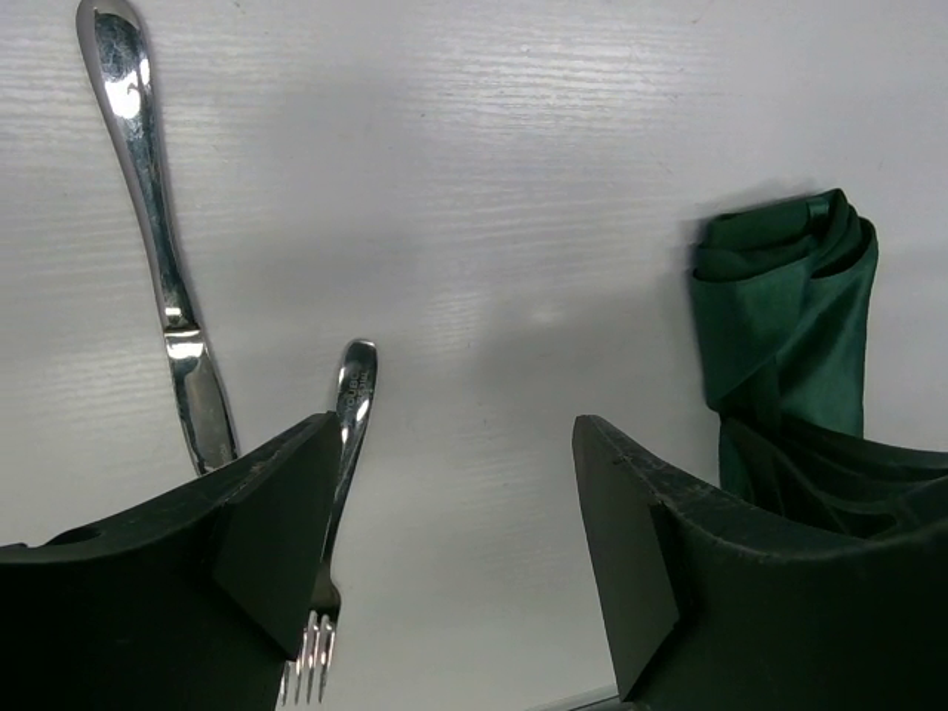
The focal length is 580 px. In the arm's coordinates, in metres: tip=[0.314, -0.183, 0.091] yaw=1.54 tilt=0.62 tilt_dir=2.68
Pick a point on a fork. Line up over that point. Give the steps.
Fork: at (360, 359)
Spot straight below the gripper: (402, 340)
Gap right in the picture ≈ -0.016 m
Gap up in the picture ≈ -0.005 m
Picture right, in the arm's axes = (cos(yaw), sin(yaw)) = (cos(1.54), sin(1.54)) = (0.031, 1.000)
Picture up, in the arm's axes = (-sin(yaw), cos(yaw)) = (-1.000, 0.031)
Move = gap right * picture right + gap up * picture up = -0.016 * (0.031, 1.000) + (-0.005) * (-1.000, 0.031) = (0.005, -0.016) m
Goal = tip + move = (0.314, -0.183) + (0.005, -0.016) = (0.319, -0.199) m
Length of the move = sqrt(0.005^2 + (-0.016)^2) = 0.017 m
Lined up already (within 0.02 m)? 0.017 < 0.02, so yes
